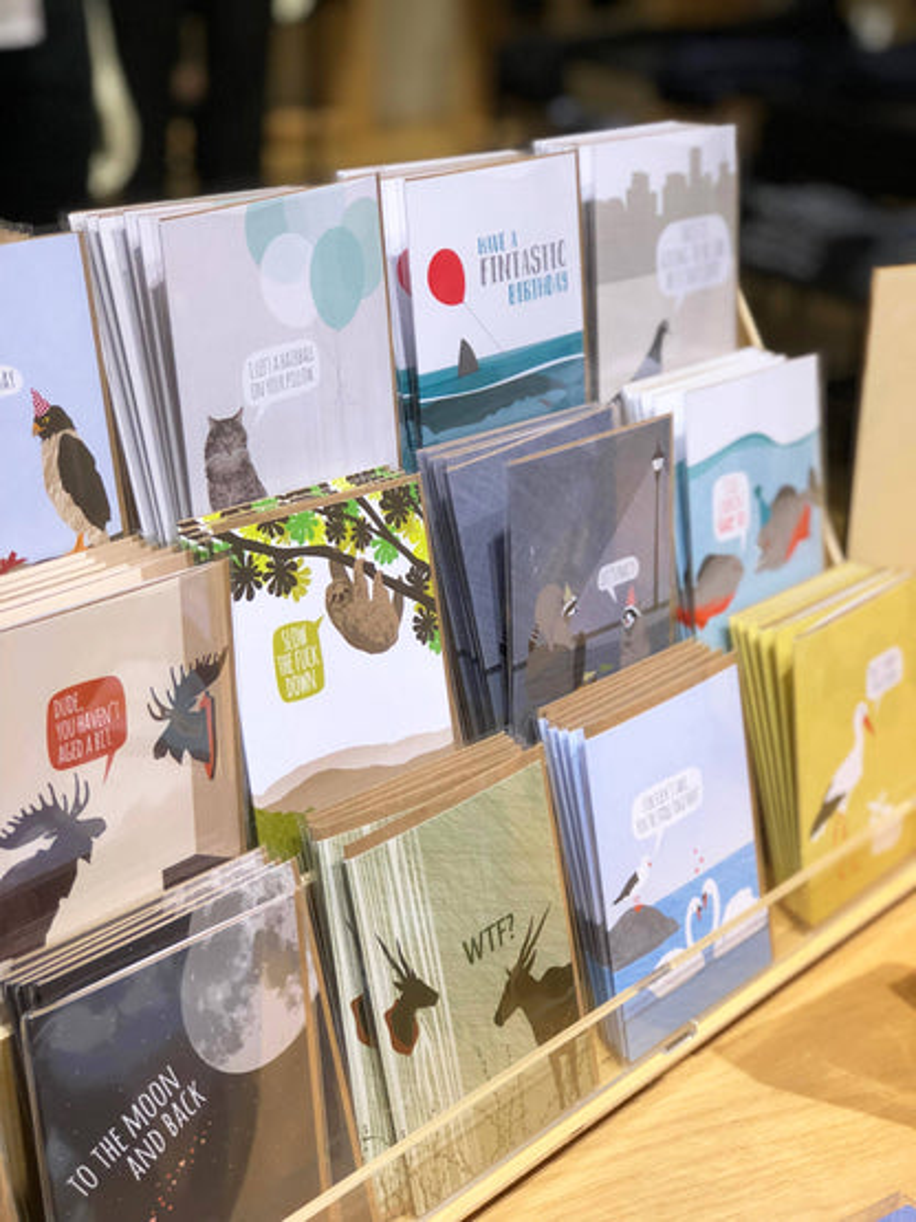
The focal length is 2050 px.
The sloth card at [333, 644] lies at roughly 97.0 cm from the camera.
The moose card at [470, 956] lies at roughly 97.2 cm from the camera.
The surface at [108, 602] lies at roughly 88.9 cm from the camera.
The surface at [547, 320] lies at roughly 107.8 cm from the camera.
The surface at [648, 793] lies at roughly 104.8 cm from the camera.
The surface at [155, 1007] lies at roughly 87.8 cm from the camera.
